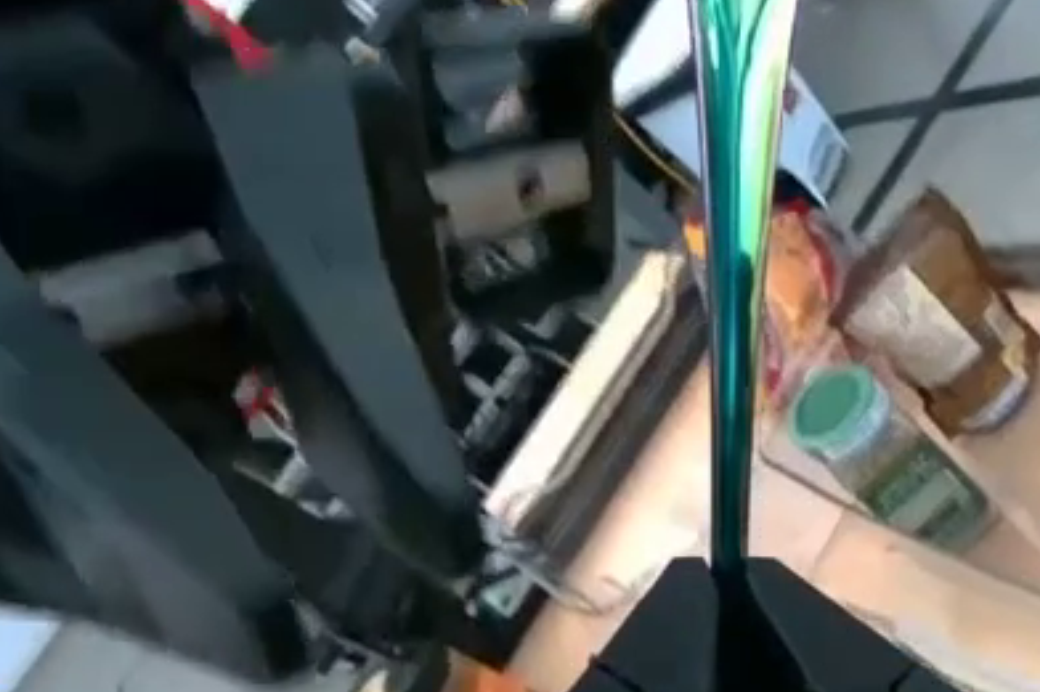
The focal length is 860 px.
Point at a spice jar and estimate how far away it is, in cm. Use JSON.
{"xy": [884, 457], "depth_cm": 37.5}
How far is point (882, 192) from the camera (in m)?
2.180
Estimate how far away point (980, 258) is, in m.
0.405
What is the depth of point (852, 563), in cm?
46.9
